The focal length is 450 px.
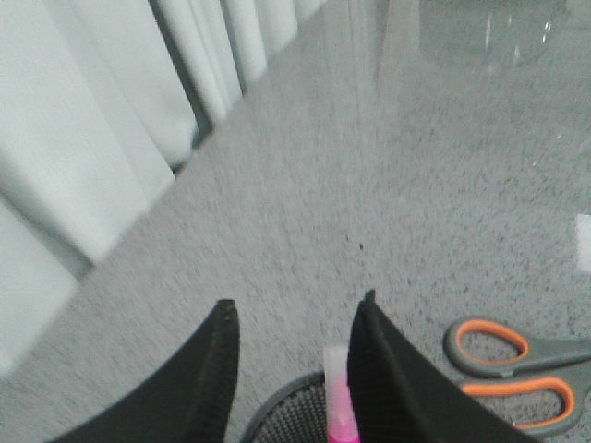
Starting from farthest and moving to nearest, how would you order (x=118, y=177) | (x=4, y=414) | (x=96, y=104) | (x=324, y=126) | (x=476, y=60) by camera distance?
(x=476, y=60)
(x=324, y=126)
(x=118, y=177)
(x=96, y=104)
(x=4, y=414)

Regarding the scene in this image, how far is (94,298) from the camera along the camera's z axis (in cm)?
39.7

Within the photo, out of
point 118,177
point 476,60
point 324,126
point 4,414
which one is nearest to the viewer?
point 4,414

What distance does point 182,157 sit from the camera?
57.1cm

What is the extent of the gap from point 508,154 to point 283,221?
0.752ft

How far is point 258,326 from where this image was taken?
0.35 meters

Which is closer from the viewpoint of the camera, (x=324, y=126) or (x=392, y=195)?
(x=392, y=195)

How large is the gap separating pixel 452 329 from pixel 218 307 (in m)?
0.25

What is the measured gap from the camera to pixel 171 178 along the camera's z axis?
0.51 meters

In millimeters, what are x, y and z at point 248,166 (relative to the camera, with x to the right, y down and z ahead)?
(-53, -41, 505)

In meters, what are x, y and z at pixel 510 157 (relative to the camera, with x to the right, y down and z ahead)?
(0.207, -0.044, 0.444)

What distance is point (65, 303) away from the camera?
15.72 inches

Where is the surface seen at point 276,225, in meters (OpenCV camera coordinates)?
(-0.018, 0.021, 0.426)

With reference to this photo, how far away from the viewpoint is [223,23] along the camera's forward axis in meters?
0.58

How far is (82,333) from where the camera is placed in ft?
1.22

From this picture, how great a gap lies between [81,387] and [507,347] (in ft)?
0.98

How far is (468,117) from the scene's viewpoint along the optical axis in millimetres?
506

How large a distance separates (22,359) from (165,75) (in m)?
0.31

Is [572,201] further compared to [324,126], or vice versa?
[324,126]

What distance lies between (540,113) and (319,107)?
24.8 centimetres

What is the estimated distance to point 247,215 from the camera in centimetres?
44.4

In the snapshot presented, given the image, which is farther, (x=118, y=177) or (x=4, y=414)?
(x=118, y=177)
